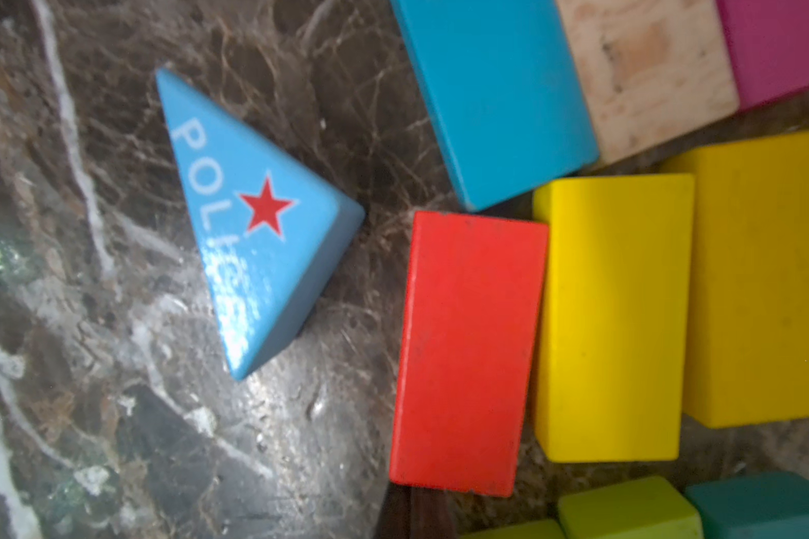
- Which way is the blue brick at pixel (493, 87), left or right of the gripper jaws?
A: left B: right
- B
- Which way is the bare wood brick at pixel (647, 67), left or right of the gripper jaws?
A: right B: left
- A
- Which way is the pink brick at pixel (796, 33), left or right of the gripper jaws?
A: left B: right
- B
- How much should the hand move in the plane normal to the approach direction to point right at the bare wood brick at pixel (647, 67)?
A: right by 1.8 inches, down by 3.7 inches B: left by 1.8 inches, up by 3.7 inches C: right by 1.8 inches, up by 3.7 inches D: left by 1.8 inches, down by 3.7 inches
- C
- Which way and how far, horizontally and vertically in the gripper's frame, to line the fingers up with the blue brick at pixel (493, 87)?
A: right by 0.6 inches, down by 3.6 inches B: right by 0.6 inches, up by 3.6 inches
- B
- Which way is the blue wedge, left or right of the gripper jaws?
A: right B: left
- B
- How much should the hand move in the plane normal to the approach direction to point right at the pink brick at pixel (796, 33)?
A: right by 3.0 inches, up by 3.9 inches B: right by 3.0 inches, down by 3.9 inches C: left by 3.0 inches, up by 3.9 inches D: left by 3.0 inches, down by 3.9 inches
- A
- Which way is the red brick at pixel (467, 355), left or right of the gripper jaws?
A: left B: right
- B
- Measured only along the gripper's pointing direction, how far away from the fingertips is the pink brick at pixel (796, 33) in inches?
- 0.8 inches
